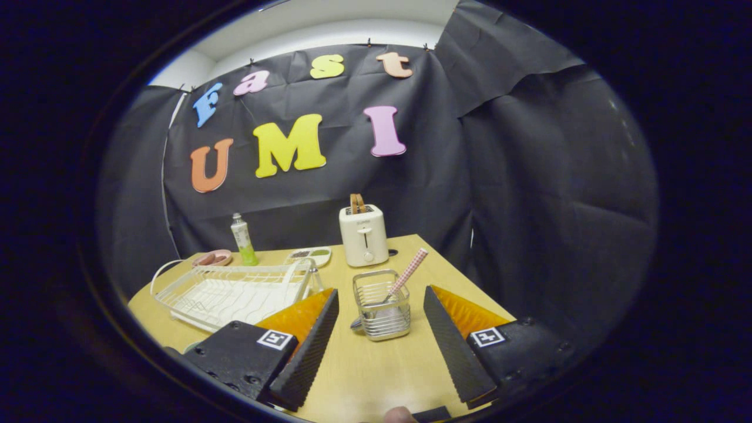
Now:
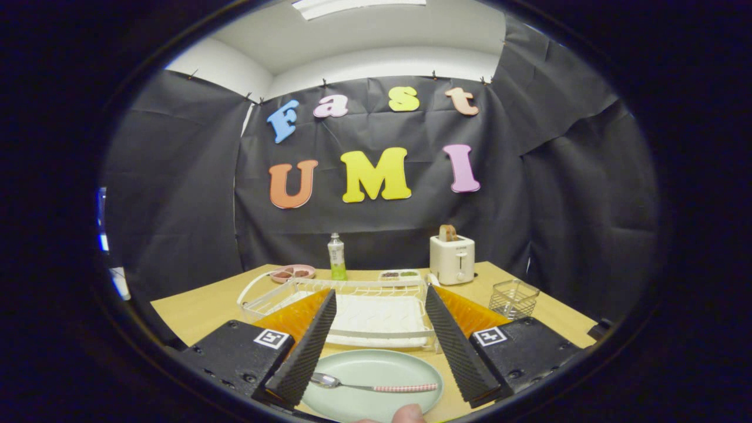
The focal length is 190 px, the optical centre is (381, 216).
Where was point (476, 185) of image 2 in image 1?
[401, 148]
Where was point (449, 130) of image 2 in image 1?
[375, 93]
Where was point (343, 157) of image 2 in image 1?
[255, 131]
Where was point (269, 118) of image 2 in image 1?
[195, 105]
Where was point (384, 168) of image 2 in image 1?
[297, 137]
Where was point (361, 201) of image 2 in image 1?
[274, 175]
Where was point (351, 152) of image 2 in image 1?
[264, 125]
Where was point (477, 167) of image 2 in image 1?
[404, 130]
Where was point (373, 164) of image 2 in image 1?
[286, 134]
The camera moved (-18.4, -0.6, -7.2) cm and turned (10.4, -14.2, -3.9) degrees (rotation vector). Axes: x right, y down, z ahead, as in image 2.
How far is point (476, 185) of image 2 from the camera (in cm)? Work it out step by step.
Match in image 1: (401, 148)
Lens distortion: too large to triangulate
Depth ≈ 91.6 cm
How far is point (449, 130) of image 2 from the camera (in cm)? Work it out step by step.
Match in image 1: (375, 93)
Lens distortion: too large to triangulate
Depth ≈ 95.3 cm
